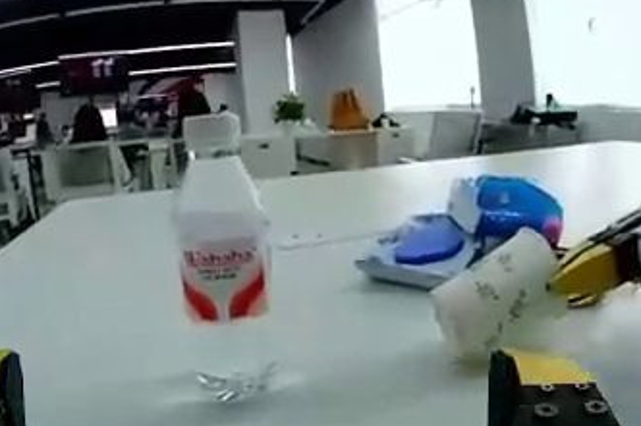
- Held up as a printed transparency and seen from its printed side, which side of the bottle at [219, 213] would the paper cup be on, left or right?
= right
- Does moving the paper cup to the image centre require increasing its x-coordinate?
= no
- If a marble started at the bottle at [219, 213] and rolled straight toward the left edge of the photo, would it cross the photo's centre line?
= no
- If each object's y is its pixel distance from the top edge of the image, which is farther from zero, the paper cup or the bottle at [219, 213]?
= the paper cup
